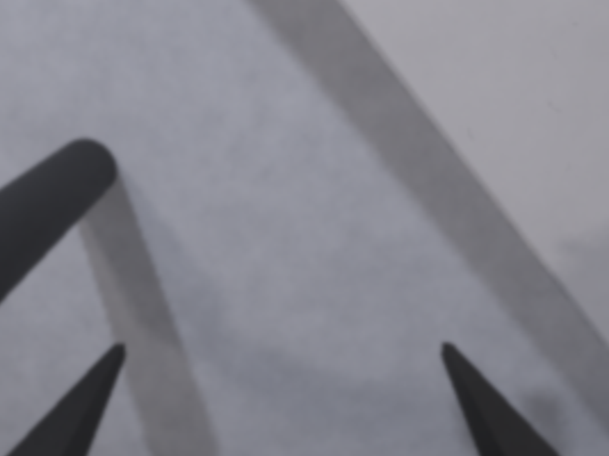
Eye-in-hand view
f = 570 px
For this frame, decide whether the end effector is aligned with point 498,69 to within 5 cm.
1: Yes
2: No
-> 2
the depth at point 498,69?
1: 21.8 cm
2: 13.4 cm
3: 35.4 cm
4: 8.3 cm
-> 1
